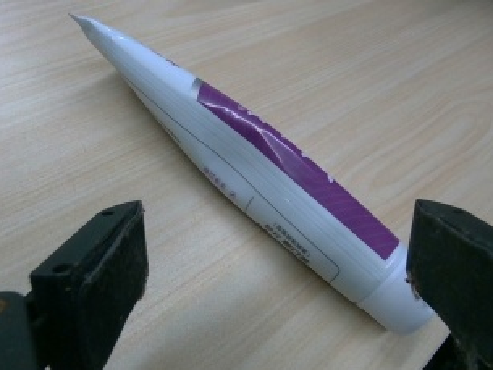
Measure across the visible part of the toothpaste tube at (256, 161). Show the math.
True span ≈ 3.4 cm
Opposite edges: (226, 196), (280, 134)
Span in the image = sqrt((280 - 226)^2 + (196 - 134)^2) = 82 px
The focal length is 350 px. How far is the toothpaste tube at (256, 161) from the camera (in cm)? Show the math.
Depth = focal length * true span / span in the image = 350 * 3.4 / 82 = 14.5 cm
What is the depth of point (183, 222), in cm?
15.1
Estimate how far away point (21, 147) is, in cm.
16.0
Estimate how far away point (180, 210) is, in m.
0.154
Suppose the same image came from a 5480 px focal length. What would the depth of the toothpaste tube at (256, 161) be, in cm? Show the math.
Depth = focal length * true span / span in the image = 5480 * 3.4 / 82 = 227.2 cm
